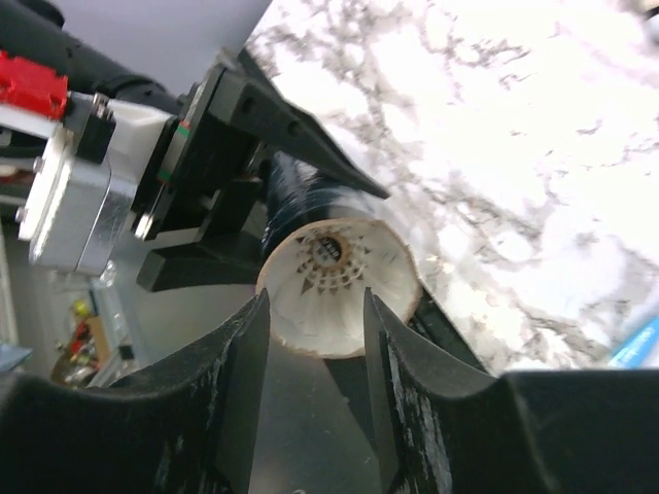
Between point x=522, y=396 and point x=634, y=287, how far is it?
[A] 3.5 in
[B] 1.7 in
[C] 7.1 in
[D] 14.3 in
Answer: [D] 14.3 in
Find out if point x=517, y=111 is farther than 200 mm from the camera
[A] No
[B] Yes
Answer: [B] Yes
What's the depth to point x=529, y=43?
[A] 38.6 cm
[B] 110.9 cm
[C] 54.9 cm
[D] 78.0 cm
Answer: [A] 38.6 cm
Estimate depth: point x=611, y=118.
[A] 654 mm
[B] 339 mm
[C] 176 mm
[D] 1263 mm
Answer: [B] 339 mm
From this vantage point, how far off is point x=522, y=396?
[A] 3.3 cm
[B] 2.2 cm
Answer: [A] 3.3 cm
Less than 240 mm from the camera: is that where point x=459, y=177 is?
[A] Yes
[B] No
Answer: [B] No
